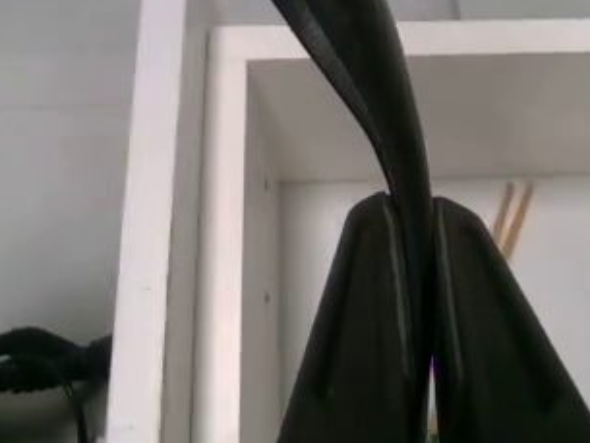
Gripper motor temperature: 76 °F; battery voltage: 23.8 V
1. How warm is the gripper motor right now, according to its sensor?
The gripper motor is at 76 °F.
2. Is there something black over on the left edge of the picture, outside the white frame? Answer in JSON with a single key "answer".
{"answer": "yes"}
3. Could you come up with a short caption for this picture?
A robot's gripper with a long, curved item between its fingers, above an open drawer.
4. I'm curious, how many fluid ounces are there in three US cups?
Three US cups hold 24 US fluid ounces.
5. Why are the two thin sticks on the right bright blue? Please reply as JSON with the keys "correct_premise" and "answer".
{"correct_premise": false, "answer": "The two thin sticks aren't blue; they are a light brown, wood-like colour."}
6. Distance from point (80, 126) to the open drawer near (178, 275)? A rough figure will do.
0.73 metres
